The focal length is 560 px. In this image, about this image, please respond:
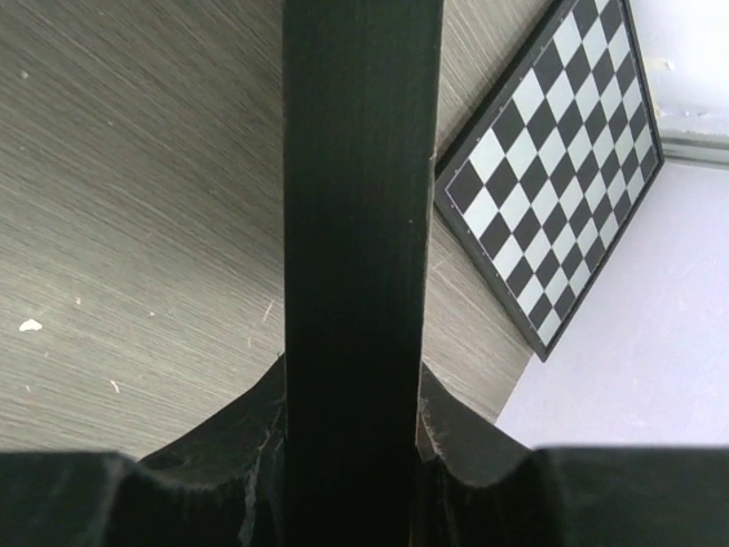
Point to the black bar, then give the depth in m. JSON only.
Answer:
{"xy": [361, 234], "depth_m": 0.079}

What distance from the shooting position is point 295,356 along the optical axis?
8.4cm

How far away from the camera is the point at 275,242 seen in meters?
0.397

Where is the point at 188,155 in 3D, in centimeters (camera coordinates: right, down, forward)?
(-10.5, -7.0, 33.4)

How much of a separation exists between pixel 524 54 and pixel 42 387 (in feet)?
1.477

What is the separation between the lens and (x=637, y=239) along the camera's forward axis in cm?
70.7

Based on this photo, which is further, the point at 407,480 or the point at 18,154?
the point at 18,154

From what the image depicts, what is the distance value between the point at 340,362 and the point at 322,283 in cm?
1.3

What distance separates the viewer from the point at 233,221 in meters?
0.370

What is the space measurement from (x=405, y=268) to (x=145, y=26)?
0.279 metres

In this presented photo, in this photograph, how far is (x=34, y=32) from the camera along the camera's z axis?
26.6 centimetres

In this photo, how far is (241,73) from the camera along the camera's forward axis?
340 mm

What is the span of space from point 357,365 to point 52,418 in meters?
0.313

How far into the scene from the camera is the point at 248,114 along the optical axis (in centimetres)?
35.3

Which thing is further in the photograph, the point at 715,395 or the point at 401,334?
the point at 715,395

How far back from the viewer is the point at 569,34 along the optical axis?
520 millimetres

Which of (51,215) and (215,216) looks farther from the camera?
(215,216)

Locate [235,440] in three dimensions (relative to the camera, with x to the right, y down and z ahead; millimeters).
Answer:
(-20, 25, 84)
